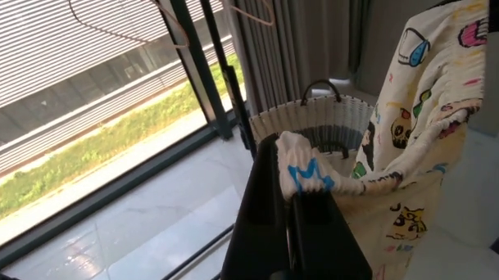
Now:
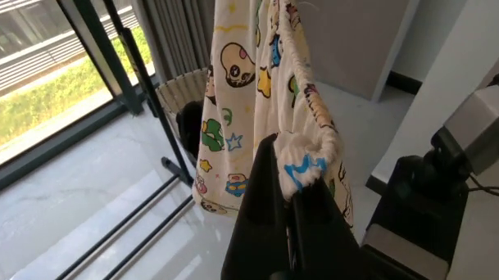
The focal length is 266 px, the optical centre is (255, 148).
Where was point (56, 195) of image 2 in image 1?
[151, 206]
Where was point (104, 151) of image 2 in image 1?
[194, 169]
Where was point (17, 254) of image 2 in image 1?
[117, 256]
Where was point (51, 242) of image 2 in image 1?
[143, 251]
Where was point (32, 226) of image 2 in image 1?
[130, 233]
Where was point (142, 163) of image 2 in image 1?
[227, 185]
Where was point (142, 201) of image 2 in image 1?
[223, 225]
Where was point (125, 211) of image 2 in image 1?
[207, 233]
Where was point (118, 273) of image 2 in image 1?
out of view
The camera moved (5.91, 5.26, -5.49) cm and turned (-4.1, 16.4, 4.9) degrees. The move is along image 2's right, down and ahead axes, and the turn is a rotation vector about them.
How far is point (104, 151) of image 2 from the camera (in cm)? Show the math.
In image 1: (194, 169)
Lens distortion: small
With the camera's turn undone = (194, 169) rotated by (4.1, -16.4, -4.9) degrees = (108, 160)
Parallax in y = 160 - 151 = 9 px, too small to triangulate
Estimated depth: about 142.9 cm
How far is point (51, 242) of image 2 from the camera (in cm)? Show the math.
In image 1: (143, 251)
Lens distortion: small
With the camera's turn undone = (143, 251) rotated by (4.1, -16.4, -4.9) degrees = (54, 260)
Parallax in y = 260 - 242 = 18 px
Pixels from centre = 260 - 148 = 112 px
Depth = (focal length * move down - pixels from centre * move ahead) / parallax = (266 * 5.26 - 112 * (-5.49)) / 18 = (1399.16 - (-614.88)) / 18 = 2014.04 / 18 = 111.9 cm
